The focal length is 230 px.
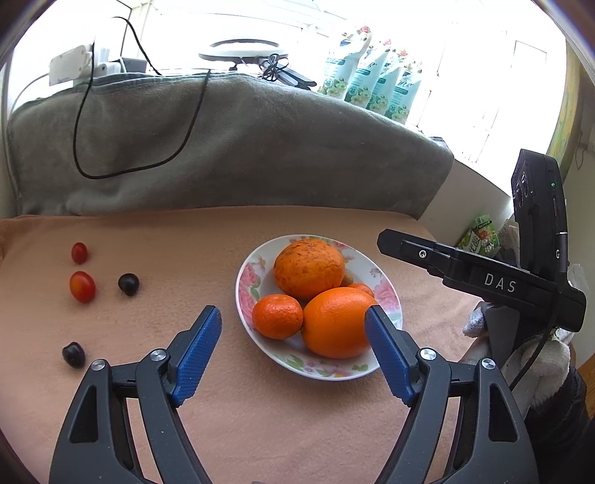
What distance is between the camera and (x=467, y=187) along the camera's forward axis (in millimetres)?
494

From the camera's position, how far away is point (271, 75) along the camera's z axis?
29.2cm

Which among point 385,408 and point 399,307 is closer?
point 385,408

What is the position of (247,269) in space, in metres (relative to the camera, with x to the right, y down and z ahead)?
(-0.047, 0.022, 0.228)

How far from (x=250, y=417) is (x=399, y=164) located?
0.43 m

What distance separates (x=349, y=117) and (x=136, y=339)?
14.50 inches

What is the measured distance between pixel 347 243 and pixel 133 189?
12.51 inches

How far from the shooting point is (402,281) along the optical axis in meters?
0.31

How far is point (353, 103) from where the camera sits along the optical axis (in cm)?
44.3

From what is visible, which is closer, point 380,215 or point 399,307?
point 399,307

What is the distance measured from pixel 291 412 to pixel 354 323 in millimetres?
93

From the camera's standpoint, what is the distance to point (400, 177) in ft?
1.27

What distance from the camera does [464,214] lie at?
0.58 m

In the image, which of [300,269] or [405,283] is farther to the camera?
[405,283]

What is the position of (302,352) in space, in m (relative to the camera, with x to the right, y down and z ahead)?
(0.009, 0.093, 0.188)

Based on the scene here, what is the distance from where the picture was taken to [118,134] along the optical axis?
0.18 m

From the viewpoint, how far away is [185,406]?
0.14 meters

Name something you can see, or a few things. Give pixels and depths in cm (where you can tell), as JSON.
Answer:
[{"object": "bench", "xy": [298, 428], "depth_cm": 14.4}, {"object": "dark round grape", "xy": [73, 354]}, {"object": "smaller red tomato", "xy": [79, 252]}, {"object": "oval red tomato", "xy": [82, 286]}]
